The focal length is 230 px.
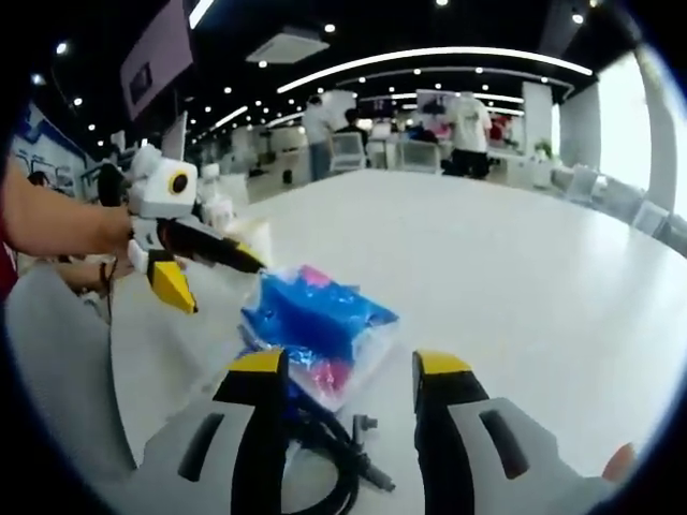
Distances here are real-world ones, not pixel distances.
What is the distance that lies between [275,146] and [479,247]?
5.745 metres

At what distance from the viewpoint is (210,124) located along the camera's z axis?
423.5 centimetres

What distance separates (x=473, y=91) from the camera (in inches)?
149.48

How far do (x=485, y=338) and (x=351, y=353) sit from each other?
14.0 cm

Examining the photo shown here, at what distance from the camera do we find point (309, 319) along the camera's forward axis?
174 millimetres

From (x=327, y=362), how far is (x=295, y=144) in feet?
18.942

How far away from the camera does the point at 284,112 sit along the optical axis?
189.15 inches

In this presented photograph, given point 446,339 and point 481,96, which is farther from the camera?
point 481,96

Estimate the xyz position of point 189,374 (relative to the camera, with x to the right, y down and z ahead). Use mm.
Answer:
(-165, 128, 169)

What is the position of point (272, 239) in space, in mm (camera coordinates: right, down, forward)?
(-156, -27, 451)

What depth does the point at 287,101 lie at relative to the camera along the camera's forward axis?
4663 mm

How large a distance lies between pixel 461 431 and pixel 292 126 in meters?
6.031

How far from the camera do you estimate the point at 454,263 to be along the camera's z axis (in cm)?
31.4

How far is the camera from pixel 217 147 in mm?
4521

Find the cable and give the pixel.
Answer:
(339,451)

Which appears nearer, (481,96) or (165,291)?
(165,291)

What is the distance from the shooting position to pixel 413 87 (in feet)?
14.000

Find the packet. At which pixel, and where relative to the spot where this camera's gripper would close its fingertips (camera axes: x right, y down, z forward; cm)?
(313, 322), offset (-3.8, -0.1, 4.4)

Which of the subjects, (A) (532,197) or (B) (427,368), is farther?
(A) (532,197)
